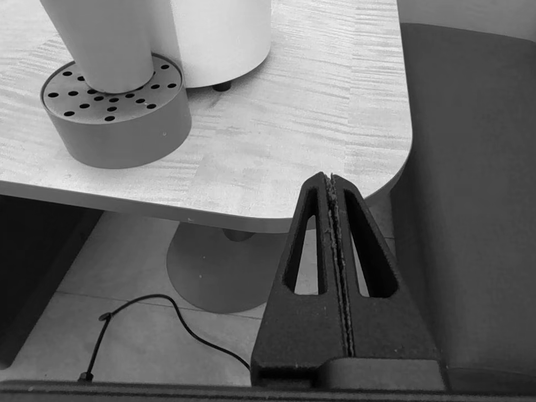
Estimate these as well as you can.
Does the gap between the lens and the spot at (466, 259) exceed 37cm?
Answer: Yes.
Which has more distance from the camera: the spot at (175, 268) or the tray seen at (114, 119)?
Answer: The spot at (175, 268).
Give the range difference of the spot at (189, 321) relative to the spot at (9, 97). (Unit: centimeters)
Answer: Roughly 55.4cm.
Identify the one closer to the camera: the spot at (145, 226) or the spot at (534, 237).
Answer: The spot at (534, 237).
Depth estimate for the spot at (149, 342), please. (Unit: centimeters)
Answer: Roughly 92.3cm.
